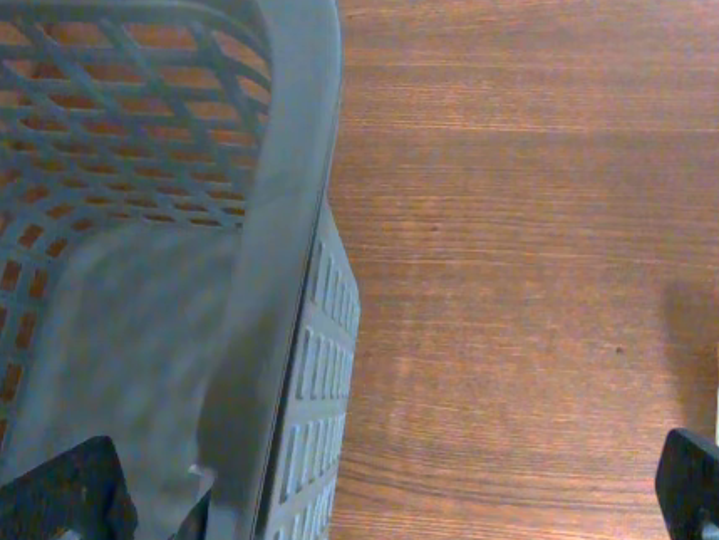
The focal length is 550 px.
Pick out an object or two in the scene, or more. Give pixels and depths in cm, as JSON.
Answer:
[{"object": "basket", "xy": [284, 170], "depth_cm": 12.5}]

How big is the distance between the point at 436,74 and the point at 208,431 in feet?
1.285

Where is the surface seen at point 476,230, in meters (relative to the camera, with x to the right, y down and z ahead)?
(0.088, -0.029, 0.403)

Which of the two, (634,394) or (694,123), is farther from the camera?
(694,123)

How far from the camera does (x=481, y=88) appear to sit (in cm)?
43.1

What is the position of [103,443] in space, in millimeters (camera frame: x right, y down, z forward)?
(-42, 29, 93)

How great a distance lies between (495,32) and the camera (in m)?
0.440

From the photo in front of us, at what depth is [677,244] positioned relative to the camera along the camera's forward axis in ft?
1.213

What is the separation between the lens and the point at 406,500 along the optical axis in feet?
1.200

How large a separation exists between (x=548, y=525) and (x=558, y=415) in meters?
0.071

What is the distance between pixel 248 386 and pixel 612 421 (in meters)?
0.313

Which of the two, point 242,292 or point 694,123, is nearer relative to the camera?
point 242,292

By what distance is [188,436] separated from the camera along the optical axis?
392 millimetres

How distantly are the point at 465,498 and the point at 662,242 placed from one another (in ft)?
0.741

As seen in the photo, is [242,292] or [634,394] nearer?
[242,292]

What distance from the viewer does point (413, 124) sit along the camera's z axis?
0.435 meters

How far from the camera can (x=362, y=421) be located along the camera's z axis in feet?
1.262

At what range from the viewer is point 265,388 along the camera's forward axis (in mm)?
115
